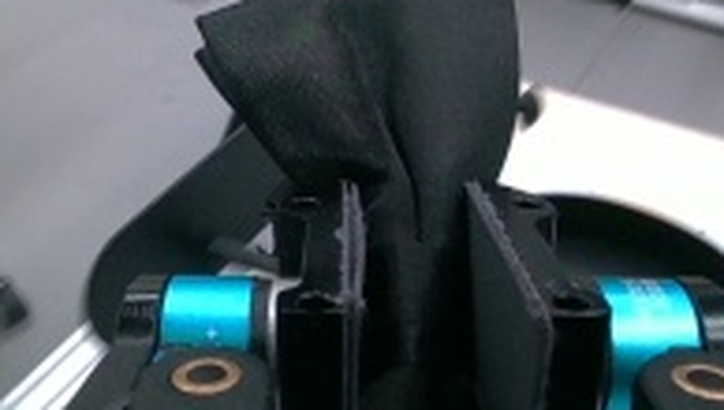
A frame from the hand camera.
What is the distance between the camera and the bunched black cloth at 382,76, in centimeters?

approximately 10.2 cm

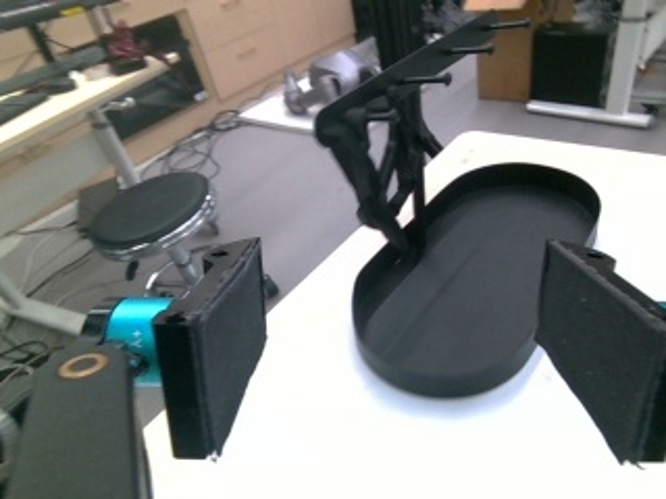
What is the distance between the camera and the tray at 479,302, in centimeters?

approximately 38.4 cm

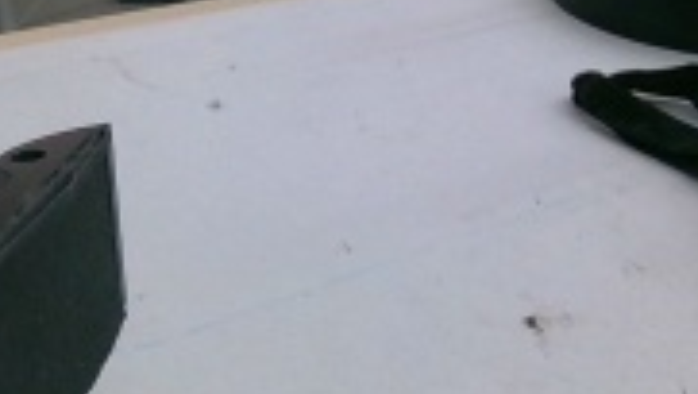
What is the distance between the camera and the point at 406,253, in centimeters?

approximately 24.5 cm

